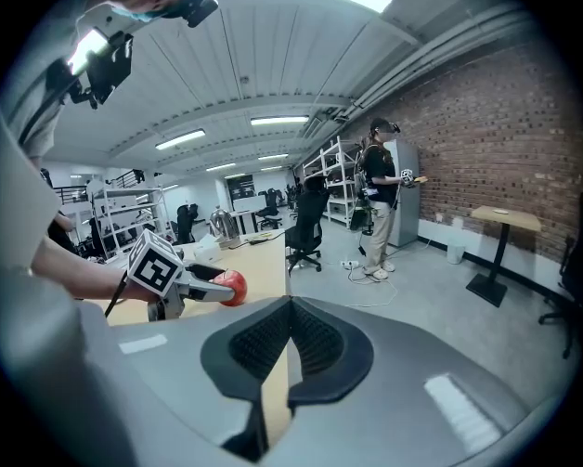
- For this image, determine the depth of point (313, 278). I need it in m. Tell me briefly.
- Along the camera's viewing axis, point (313, 278) is 1.60m out.
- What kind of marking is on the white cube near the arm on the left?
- A black-and-white square fiducial marker
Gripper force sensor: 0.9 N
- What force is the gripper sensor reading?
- The gripper force sensor reads 0.9 N.
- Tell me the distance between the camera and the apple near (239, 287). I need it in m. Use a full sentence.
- The distance between the lens and the apple near (239, 287) is 0.28m.
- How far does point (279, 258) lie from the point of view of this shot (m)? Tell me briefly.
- From the viewpoint of this photo, point (279, 258) is 0.53m away.
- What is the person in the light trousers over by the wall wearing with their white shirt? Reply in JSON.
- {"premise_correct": false, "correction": "The person's shirt is black, not white.", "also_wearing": "a dark cap"}
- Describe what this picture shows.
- A wide-angle view from a gripper shows a workshop-like office where another hand-held gripper is at a round red fruit by a table, with shelves, office chairs and a standing person in the background.
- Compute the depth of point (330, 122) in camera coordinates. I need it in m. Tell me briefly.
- The camera's distance to point (330, 122) comes out to 2.77m.
